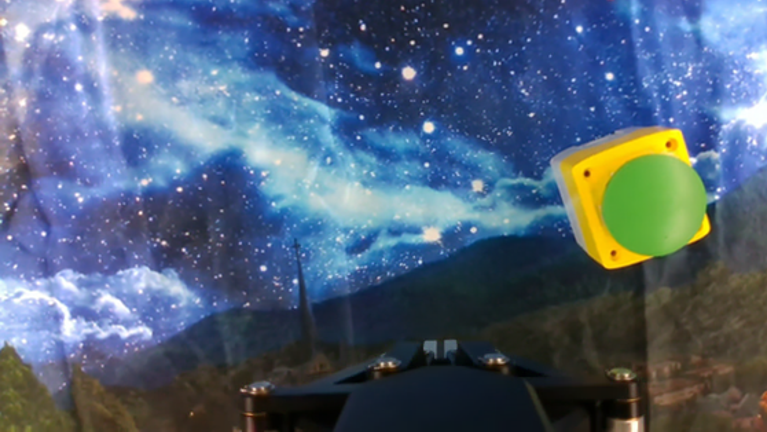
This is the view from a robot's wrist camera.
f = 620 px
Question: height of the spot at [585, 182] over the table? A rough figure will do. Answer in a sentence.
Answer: Measured up from the table, the spot at [585, 182] is at 0.06 m.

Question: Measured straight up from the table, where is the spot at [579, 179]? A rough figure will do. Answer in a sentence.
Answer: Measured up from the table, the spot at [579, 179] is at 0.06 m.

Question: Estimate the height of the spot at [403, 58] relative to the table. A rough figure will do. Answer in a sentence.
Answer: Relative to the table, the height of the spot at [403, 58] is 0.00 m.

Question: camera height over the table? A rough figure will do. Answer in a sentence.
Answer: The lens's height over the table is 0.42 m.

